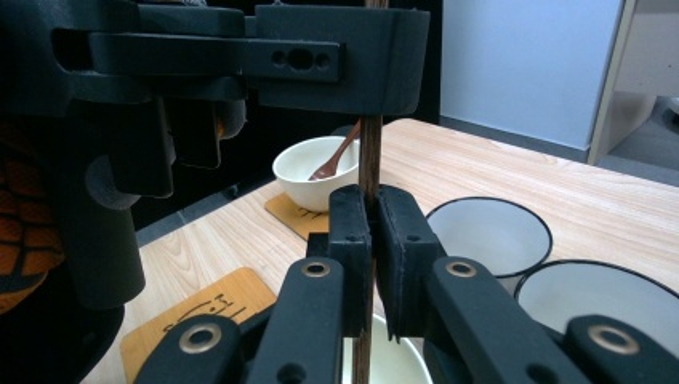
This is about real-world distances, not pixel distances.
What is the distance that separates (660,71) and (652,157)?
427mm

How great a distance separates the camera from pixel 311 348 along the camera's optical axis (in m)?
0.061

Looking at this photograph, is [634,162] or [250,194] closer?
[250,194]

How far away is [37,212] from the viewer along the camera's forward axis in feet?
0.350

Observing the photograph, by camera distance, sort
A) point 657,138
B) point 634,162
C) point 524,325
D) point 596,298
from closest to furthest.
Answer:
point 524,325 → point 596,298 → point 634,162 → point 657,138

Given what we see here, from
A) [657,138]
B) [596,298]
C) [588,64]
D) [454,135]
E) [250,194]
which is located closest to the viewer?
[596,298]

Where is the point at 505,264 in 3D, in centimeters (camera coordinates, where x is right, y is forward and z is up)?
(13.4, 27.8, -5.9)

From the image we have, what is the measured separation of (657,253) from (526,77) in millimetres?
1368

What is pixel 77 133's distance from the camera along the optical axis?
0.304 feet

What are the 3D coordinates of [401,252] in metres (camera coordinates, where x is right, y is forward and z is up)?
(0.016, 0.090, -0.016)

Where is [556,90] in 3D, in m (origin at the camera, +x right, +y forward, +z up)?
(0.885, 1.402, 0.412)

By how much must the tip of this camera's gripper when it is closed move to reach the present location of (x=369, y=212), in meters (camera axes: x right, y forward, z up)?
(0.002, 0.006, 0.000)

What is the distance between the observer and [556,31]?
4.272 ft

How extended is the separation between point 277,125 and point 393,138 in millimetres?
1027

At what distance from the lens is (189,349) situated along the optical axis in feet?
0.207

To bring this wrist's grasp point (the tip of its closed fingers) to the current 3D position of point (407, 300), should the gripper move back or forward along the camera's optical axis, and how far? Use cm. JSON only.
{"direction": "back", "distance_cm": 2.0}

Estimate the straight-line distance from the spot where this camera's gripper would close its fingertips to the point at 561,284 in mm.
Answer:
172

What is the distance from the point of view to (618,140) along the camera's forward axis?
4.970 feet

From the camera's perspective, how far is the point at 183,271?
1.355ft

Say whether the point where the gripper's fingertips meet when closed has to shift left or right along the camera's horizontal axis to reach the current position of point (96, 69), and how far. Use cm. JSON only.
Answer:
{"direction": "left", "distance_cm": 5.3}

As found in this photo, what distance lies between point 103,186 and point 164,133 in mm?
31

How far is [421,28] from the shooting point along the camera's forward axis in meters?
0.066

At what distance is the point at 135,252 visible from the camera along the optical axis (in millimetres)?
125

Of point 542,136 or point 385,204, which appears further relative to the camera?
point 542,136

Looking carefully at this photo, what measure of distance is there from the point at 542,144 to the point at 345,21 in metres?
1.744

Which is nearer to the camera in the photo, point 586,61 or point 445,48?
point 586,61

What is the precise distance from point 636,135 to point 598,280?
1828 millimetres
